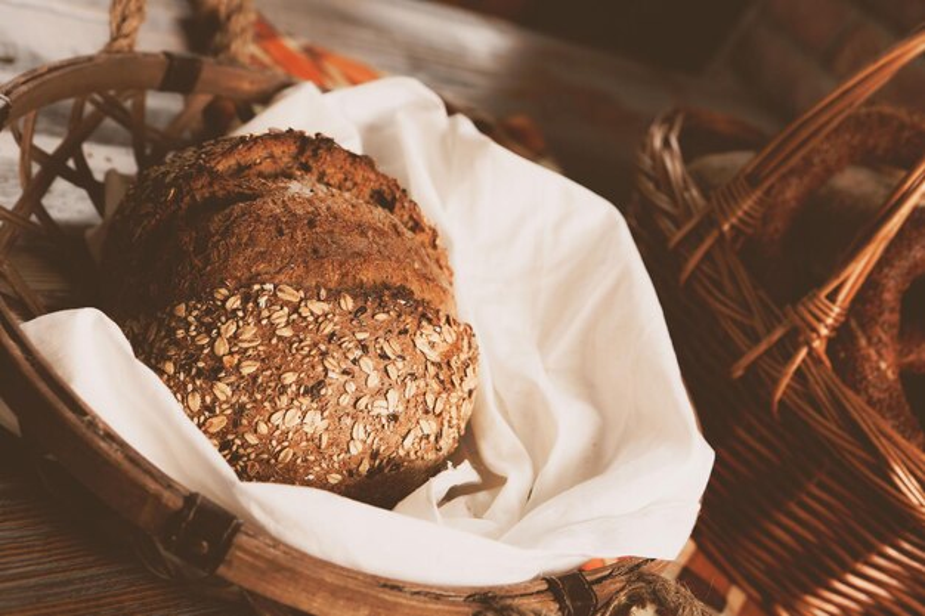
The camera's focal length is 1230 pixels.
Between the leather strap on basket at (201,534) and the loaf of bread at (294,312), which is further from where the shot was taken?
the loaf of bread
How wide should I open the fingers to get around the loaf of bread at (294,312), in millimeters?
145 mm
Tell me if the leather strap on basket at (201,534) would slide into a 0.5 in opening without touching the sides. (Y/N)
N
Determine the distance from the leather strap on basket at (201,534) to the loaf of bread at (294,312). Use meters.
0.137 m
